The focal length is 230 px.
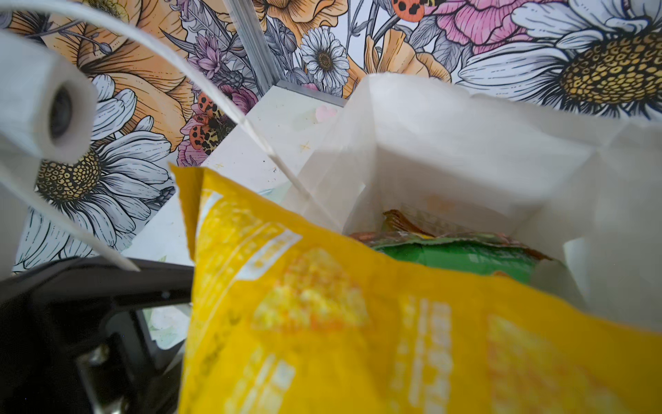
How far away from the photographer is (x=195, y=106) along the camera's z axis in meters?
0.528

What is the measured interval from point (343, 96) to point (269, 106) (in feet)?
0.603

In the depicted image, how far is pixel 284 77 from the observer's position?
2.053 feet

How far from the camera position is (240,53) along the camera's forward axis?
1.847 ft

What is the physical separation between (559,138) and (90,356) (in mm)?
212

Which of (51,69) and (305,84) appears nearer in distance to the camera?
(51,69)

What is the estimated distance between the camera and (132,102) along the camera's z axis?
436 mm

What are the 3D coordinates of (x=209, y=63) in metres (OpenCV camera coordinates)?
(-0.256, -0.323, 0.515)

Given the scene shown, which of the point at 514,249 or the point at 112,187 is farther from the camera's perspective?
the point at 112,187

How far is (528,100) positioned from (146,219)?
0.757 meters

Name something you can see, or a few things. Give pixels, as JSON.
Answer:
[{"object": "green packet", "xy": [459, 256]}, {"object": "yellow snack packet", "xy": [358, 323]}]

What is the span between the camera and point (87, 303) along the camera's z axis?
72mm

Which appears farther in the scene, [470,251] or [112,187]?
[112,187]

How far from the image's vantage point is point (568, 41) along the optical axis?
0.270 meters

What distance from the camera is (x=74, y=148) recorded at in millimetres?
92

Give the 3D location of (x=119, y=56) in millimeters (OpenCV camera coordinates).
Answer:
(-350, -262, 398)

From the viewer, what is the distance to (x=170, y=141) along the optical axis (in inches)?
20.30

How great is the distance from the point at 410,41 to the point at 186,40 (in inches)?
16.90
